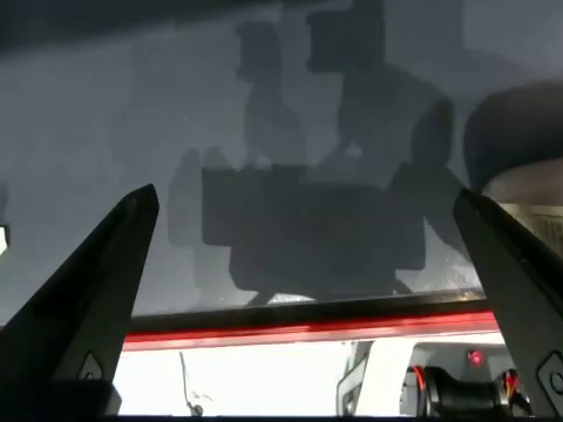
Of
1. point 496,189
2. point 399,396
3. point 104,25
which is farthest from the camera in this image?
point 399,396

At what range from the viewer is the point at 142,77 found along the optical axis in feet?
0.601

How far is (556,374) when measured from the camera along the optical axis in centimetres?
8.2

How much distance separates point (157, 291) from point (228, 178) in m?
0.062

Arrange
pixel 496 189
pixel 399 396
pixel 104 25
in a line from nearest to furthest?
1. pixel 496 189
2. pixel 104 25
3. pixel 399 396

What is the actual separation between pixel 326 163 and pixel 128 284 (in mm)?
99

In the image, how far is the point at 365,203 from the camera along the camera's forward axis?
168 millimetres

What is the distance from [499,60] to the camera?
16.1 centimetres

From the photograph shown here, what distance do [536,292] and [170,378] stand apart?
3.935 ft

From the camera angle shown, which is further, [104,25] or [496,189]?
[104,25]

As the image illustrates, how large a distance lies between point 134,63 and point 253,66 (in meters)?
0.058

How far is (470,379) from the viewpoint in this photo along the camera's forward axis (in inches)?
31.65

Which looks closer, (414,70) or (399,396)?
(414,70)

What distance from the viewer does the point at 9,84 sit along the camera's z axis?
0.632ft

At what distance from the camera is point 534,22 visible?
0.523 ft

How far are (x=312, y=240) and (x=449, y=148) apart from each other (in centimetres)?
7.0

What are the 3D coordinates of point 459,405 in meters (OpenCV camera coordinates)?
(0.364, 0.398, 0.785)

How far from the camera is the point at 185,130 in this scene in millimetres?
180

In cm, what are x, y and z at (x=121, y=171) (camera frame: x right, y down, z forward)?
(-7.6, -1.9, 18.4)

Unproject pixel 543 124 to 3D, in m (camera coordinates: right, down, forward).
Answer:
(0.107, -0.035, 0.158)

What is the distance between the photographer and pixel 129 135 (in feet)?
0.602

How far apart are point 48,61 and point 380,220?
17.7cm

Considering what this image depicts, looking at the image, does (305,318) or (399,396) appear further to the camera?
(399,396)
